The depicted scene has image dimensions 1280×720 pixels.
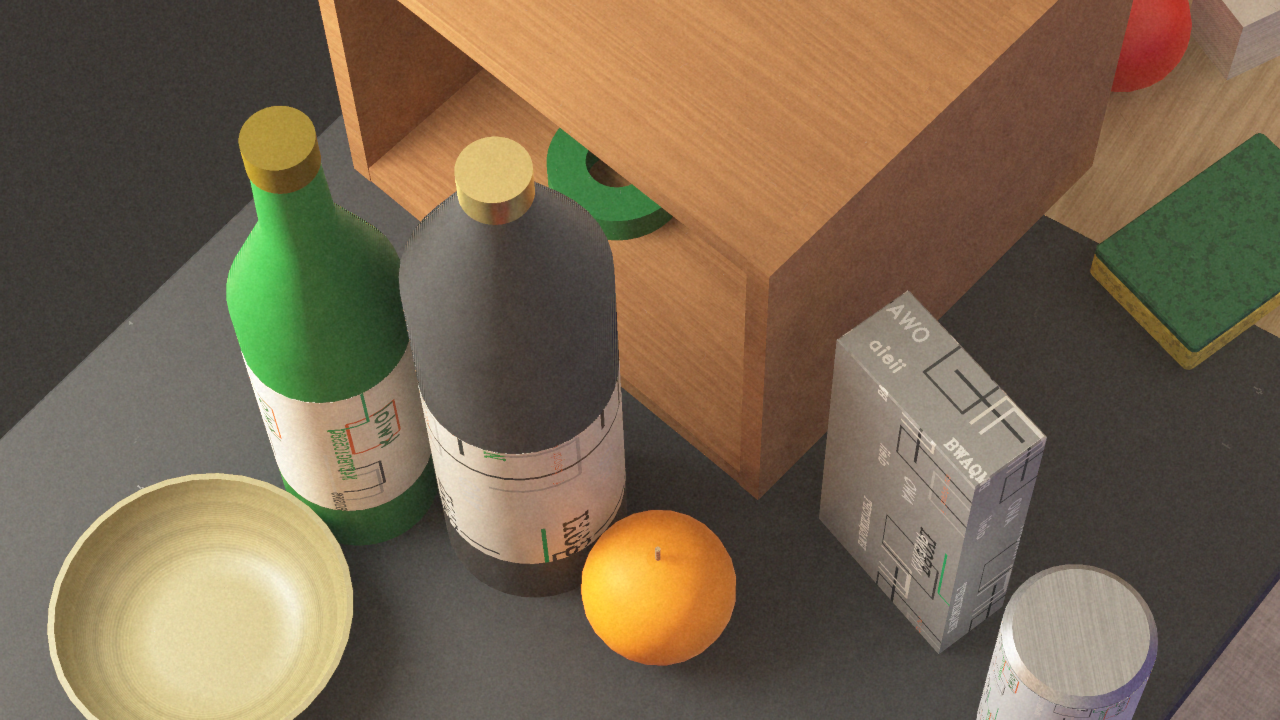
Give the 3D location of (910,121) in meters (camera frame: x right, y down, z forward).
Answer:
(0.115, -0.102, 1.118)

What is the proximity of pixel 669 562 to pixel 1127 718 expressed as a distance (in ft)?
0.703

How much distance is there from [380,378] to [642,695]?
208 millimetres

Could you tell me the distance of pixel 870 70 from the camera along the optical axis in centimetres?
113.2

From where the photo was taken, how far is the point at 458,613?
1.248 metres

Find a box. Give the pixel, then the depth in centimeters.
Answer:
(926, 470), 110.8 centimeters

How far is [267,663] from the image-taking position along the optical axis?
4.047ft

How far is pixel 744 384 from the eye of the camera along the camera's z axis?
1.184 metres

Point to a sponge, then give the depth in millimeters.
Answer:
[1202, 255], 1305 millimeters

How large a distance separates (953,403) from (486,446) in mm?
198

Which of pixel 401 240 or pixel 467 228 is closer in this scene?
pixel 467 228

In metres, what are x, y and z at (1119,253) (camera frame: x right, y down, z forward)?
(0.239, -0.053, 1.307)

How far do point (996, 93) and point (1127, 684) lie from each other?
26.6 centimetres

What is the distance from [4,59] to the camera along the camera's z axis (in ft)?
4.853

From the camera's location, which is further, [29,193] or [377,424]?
[29,193]

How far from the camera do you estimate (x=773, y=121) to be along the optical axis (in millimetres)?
1120

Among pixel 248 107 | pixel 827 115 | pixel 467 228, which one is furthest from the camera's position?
pixel 248 107

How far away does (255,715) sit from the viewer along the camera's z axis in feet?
3.987

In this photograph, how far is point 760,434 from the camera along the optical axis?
3.975 ft
